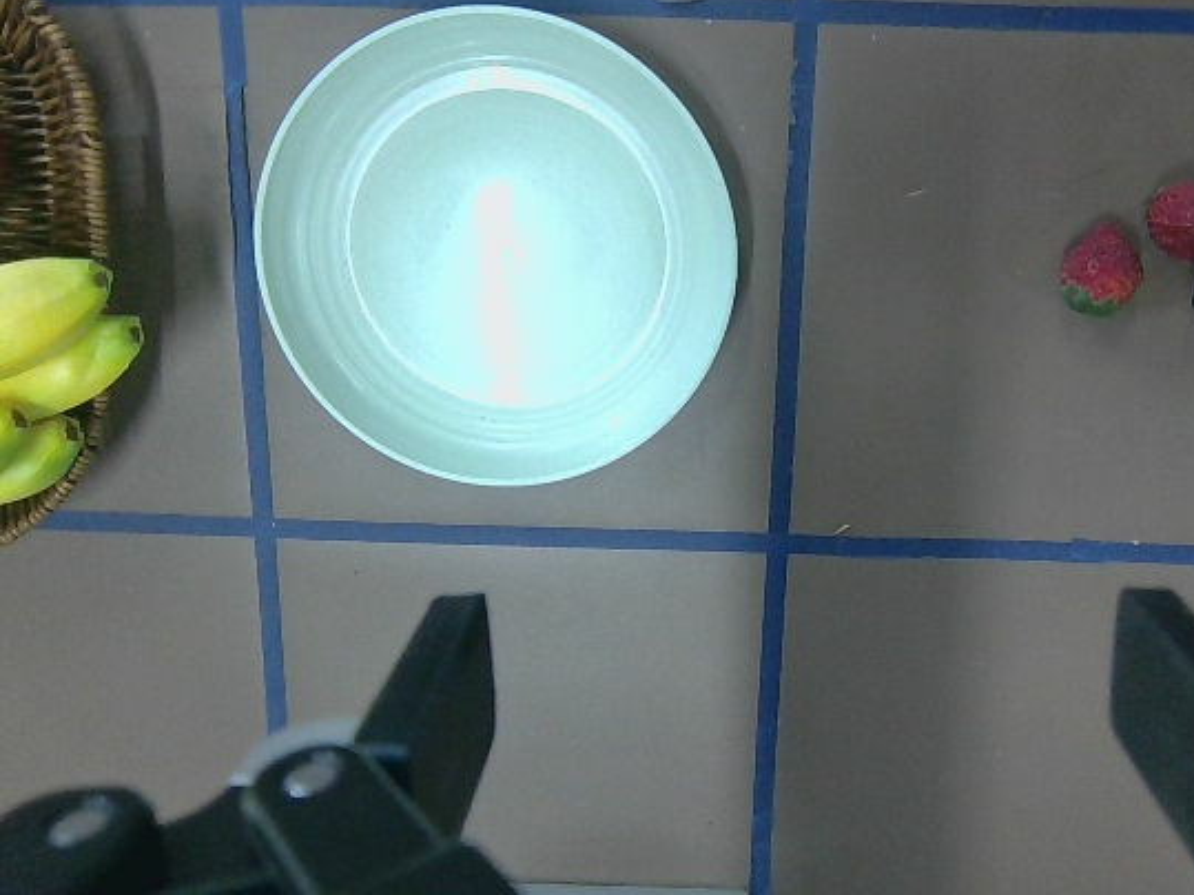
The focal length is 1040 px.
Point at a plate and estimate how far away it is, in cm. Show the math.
Location: (499, 247)
Edges: (255, 245), (736, 245)
Size in pixels = 736 − 255 = 481 px
Actual size ≈ 19.7 cm
Depth = focal length × actual size / size in pixels = 1040 × 19.7 / 481 = 42.6 cm
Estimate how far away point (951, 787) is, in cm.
51.1
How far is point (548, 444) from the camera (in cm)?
45.0
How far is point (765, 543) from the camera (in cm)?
48.0
